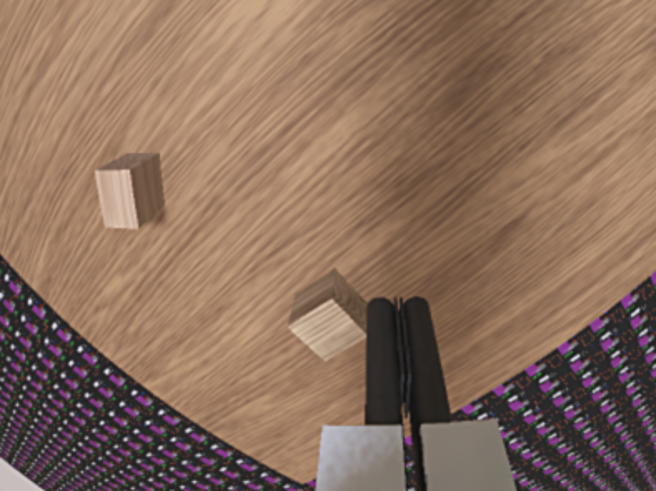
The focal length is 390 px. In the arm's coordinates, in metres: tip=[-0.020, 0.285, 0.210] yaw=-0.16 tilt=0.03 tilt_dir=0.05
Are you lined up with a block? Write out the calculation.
Block: at (328, 315)
Spot straight below the gripper: (380, 198)
Offset right in the picture ≈ -0.039 m
Offset up in the picture ≈ -0.071 m
Picture right, in the arm's axes = (cos(yaw), sin(yaw)) = (cos(-0.16), sin(-0.16)) = (0.987, -0.159)
Picture up, in the arm's axes = (-sin(yaw), cos(yaw)) = (0.159, 0.987)
Move = offset right × picture right + offset up × picture up = -0.039 × (0.987, -0.159) + (-0.071) × (0.159, 0.987) = (-0.050, -0.064) m
New position = tip + move = (-0.020, 0.285) + (-0.050, -0.064) = (-0.070, 0.221) m
Length of the move = √((-0.050)² + (-0.064)²) = 0.081 m
Lined up (within 0.02 m)? 0.081 ≥ 0.02, so no
